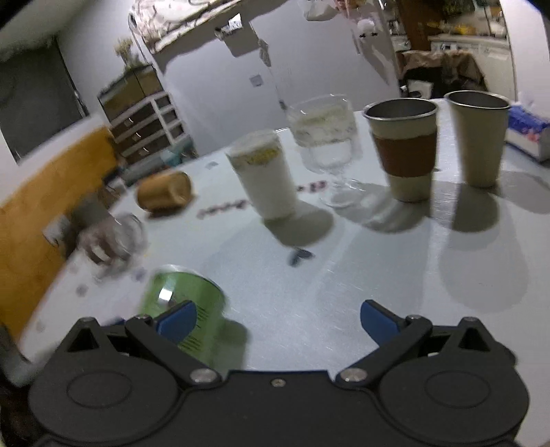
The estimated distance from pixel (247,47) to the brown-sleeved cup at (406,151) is 1.127m.
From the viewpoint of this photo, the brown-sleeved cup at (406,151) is 0.217m away.
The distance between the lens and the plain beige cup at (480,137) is 0.194m.
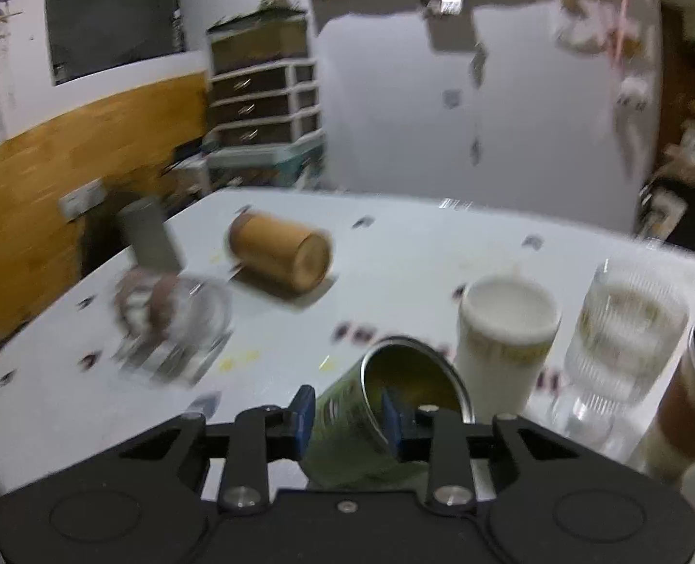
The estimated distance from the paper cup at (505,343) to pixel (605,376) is 0.073m.
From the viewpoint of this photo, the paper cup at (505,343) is 0.183m away.
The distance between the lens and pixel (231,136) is 1.157m.
